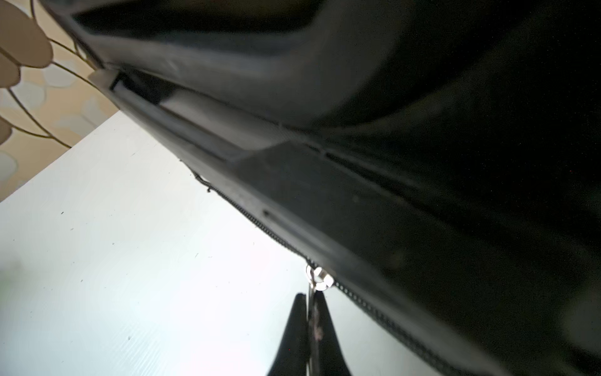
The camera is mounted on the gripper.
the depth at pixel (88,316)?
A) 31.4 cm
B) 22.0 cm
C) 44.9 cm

B) 22.0 cm

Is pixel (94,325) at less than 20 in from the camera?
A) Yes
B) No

A) Yes

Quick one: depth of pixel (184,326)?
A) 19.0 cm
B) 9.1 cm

A) 19.0 cm

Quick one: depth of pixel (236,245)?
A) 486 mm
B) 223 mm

B) 223 mm

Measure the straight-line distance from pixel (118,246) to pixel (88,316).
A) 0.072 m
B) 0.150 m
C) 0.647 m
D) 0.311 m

A) 0.072 m

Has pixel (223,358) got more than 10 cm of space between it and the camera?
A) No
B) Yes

B) Yes

